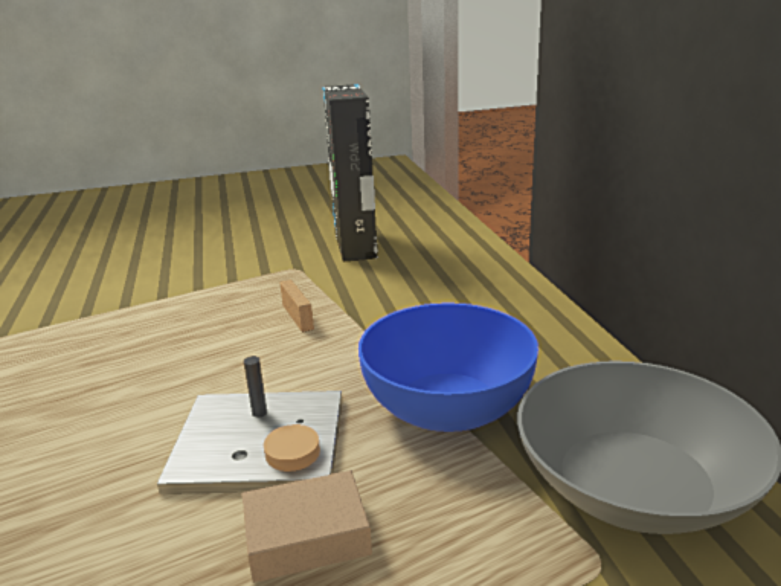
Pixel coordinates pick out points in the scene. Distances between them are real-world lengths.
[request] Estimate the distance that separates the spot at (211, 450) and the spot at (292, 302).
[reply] Approximately 180 mm.
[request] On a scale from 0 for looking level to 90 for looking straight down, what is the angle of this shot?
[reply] Approximately 26°.
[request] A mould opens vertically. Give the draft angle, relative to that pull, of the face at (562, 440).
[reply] Approximately 46°.
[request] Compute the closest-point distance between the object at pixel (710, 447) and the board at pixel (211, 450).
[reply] Approximately 111 mm.
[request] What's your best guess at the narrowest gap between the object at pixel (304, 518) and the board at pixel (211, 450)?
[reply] Approximately 9 mm.
